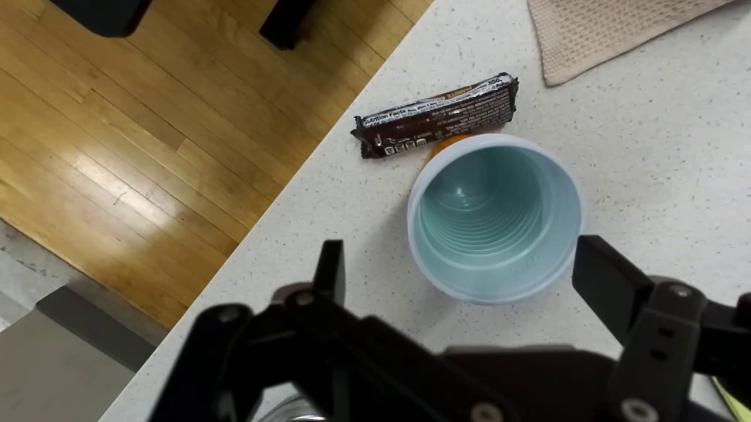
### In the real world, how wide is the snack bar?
Approximately 0.033 m

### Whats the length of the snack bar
Approximately 0.122 m

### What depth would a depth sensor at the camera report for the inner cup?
Approximately 0.324 m

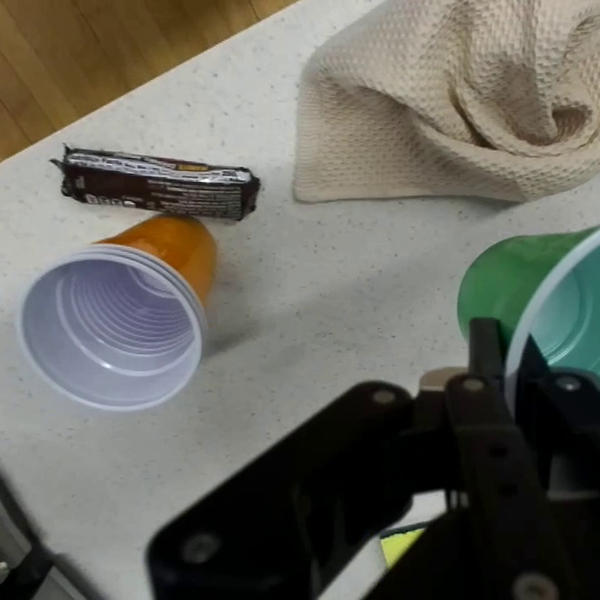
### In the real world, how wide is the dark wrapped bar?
Approximately 0.037 m

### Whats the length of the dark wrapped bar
Approximately 0.123 m

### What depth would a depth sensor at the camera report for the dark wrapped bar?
Approximately 0.399 m

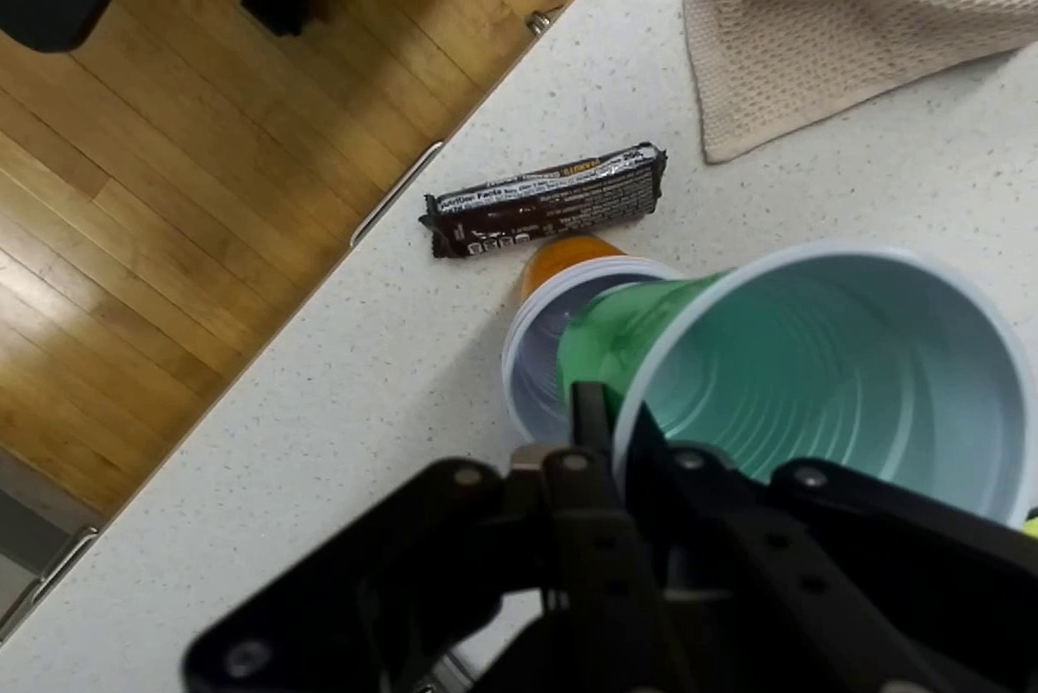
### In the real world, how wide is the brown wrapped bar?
Approximately 0.034 m

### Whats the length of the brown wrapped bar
Approximately 0.122 m

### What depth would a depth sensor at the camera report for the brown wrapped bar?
Approximately 0.373 m

